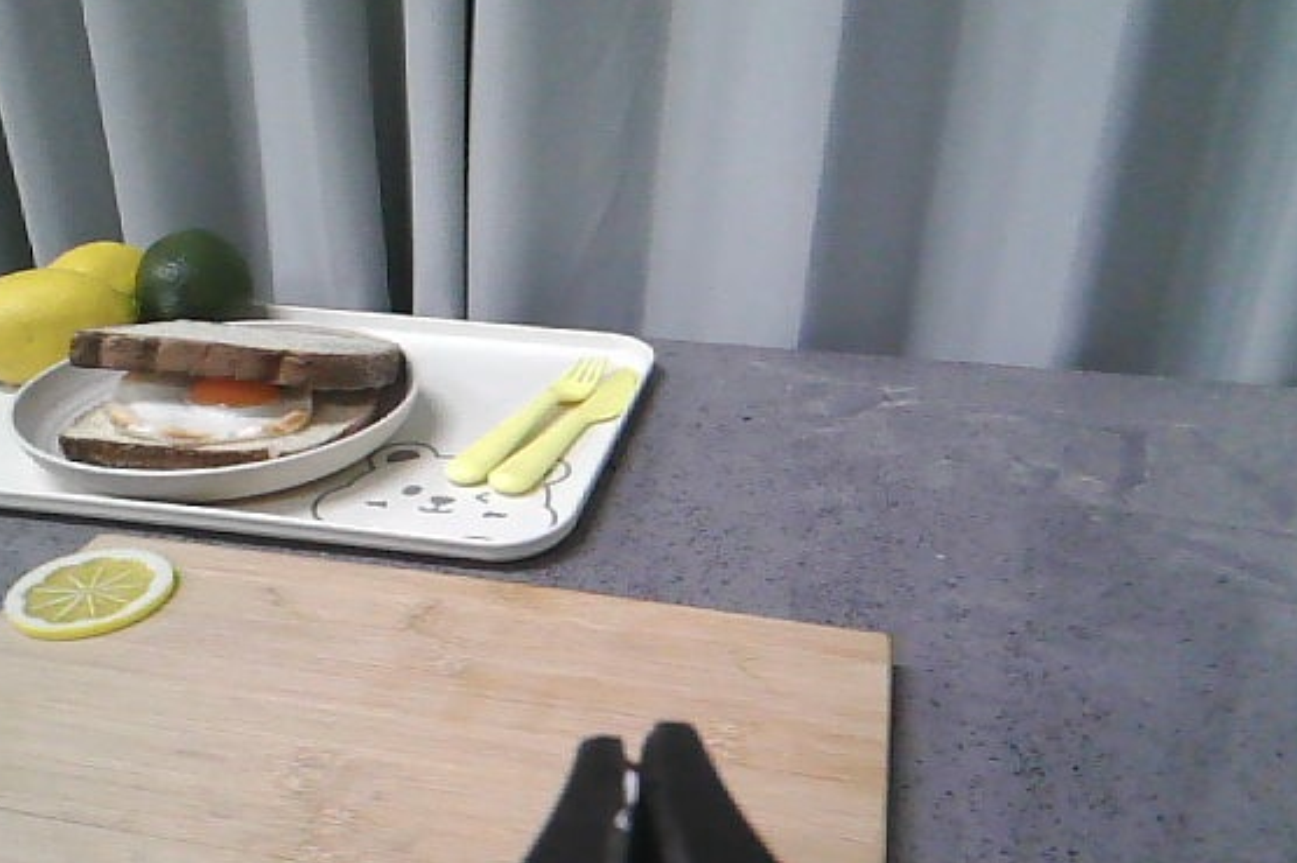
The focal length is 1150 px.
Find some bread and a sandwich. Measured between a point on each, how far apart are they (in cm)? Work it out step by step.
Bread: at (278, 353), depth ≈ 55.8 cm
Sandwich: at (206, 395), depth ≈ 57.4 cm
Gap across the image ≈ 4.5 cm
Depth gap = 57.4 - 55.8 = 1.6 cm
Distance = √(gap across the image² + depth gap²) = √(4.5² + 1.6²) = 4.8 cm
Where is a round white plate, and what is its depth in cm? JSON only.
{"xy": [45, 407], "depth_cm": 59.9}
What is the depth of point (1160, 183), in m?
0.678
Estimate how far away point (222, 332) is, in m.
0.601
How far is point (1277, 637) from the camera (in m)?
0.458
